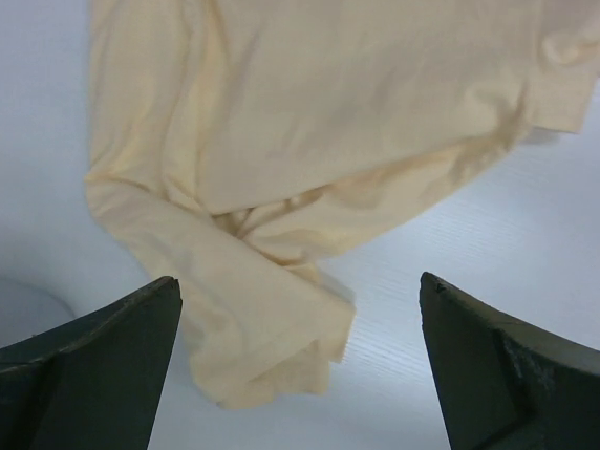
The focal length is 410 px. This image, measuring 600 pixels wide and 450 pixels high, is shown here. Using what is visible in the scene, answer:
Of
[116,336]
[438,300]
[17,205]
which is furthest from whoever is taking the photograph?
[17,205]

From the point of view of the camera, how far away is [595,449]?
0.202 feet

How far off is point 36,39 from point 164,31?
0.395ft

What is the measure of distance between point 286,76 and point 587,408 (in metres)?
0.325

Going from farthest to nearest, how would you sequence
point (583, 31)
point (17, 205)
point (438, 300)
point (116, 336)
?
point (17, 205) > point (583, 31) > point (438, 300) > point (116, 336)

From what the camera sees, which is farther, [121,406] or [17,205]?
[17,205]

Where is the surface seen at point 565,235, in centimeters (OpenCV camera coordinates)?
(21.9, 0.9, 33.7)

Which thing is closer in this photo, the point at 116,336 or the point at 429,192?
the point at 116,336

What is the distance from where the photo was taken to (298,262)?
1.193 ft

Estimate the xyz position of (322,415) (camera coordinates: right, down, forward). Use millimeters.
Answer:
(21, 180, 381)

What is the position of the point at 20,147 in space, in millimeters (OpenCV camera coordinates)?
(-262, -73, 378)

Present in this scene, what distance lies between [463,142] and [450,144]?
10 mm

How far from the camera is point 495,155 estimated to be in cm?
33.4

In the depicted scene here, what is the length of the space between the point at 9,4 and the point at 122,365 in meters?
0.408

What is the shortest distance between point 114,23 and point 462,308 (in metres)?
0.374

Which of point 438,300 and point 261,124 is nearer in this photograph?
point 438,300

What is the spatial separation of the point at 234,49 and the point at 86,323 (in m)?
0.301

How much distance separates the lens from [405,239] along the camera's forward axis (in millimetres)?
351

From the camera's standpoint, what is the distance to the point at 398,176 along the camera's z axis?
345mm

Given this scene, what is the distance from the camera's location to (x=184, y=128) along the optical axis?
0.358 meters

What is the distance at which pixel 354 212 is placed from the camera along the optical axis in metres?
0.352

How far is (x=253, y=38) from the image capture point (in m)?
0.342

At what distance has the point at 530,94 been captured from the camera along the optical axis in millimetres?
325
